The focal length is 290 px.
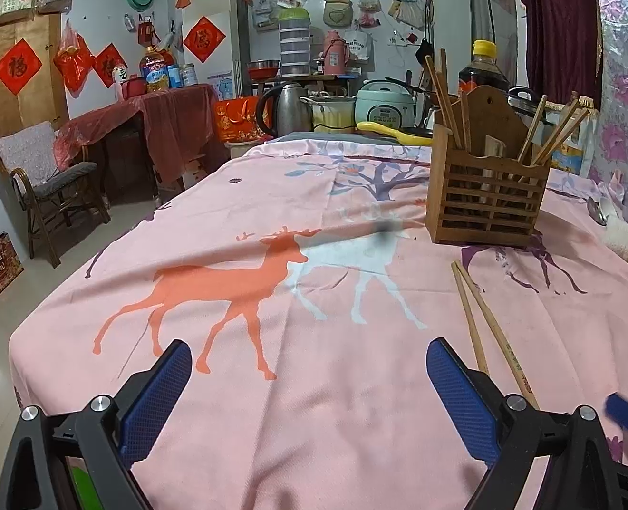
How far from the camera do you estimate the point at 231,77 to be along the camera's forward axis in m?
2.068

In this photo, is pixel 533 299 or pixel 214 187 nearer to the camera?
pixel 533 299

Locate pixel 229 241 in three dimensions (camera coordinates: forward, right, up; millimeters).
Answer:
(346, -102, 16)

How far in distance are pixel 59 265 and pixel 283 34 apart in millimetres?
2228

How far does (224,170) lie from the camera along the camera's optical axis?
595 mm

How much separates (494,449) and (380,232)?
1.028 ft

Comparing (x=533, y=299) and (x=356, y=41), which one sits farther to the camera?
(x=356, y=41)

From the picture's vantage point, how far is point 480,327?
22.2 centimetres

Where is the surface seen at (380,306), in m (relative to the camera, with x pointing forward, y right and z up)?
(0.251, 0.059, -0.045)

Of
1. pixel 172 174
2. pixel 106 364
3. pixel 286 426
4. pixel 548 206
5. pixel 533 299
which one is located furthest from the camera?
pixel 172 174

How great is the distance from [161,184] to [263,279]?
66.78 inches

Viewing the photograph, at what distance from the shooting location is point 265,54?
219.1 cm

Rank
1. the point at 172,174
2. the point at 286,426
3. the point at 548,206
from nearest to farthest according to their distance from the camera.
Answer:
the point at 286,426
the point at 548,206
the point at 172,174

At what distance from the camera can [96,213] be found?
179.8 centimetres

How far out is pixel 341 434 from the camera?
155 mm

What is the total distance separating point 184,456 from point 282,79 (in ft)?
7.776

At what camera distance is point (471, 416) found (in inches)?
2.81

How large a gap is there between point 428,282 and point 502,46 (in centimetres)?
245.7

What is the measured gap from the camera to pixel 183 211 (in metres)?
0.429

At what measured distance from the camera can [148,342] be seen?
0.212 meters

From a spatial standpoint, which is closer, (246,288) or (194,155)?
(246,288)

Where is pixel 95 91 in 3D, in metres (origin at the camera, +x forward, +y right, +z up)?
(1.663, -1.838, 1.404)

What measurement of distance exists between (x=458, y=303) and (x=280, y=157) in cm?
54.1
